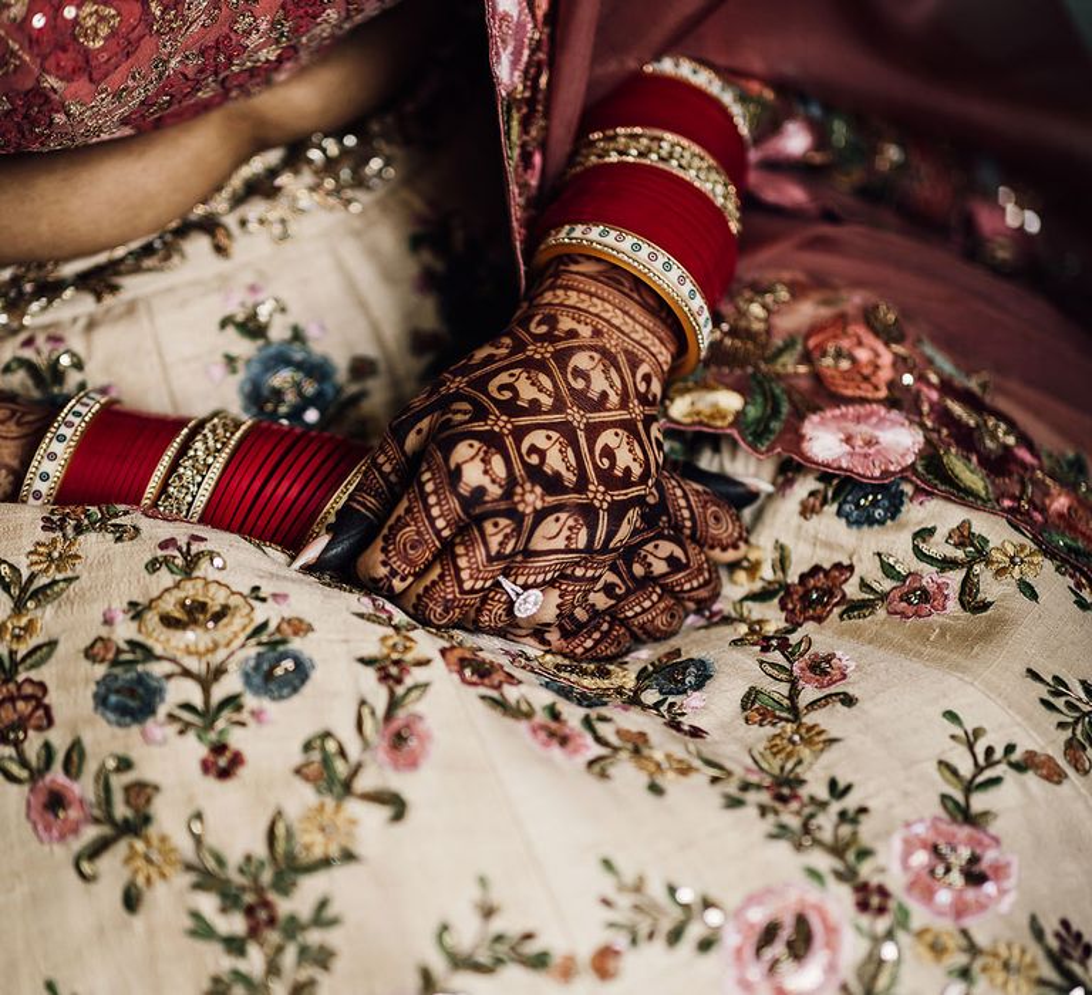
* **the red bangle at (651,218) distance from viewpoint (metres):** 0.557
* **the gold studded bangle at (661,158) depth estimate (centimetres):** 57.9
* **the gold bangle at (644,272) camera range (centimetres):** 54.9
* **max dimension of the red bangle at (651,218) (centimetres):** 6.3
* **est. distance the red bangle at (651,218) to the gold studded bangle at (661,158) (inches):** 1.3
